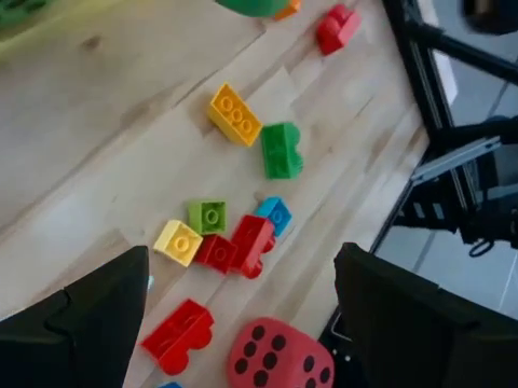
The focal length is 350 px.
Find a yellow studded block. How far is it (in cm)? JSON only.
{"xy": [231, 114], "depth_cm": 34.9}
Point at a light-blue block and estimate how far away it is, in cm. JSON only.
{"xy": [272, 210], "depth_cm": 39.4}
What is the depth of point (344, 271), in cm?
9.6
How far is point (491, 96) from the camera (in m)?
2.929
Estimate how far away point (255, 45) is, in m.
0.397
